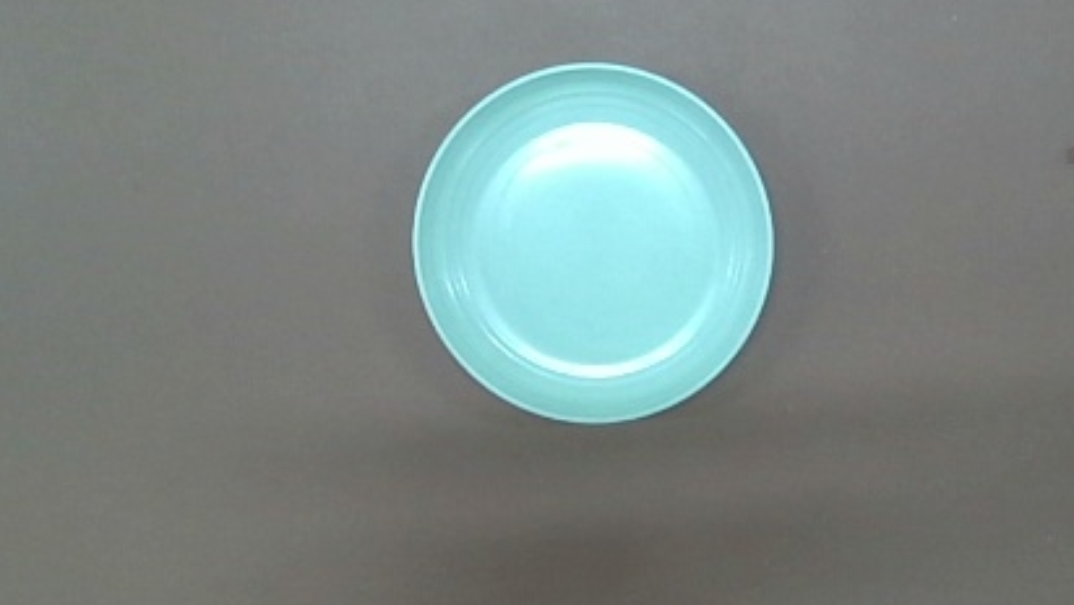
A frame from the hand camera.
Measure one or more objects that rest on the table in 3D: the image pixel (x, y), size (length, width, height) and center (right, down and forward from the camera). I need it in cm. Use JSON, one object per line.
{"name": "mint green plate", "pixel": [593, 241], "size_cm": [19.2, 19.2, 2.0], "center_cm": [3.2, -3.2, 56.9]}

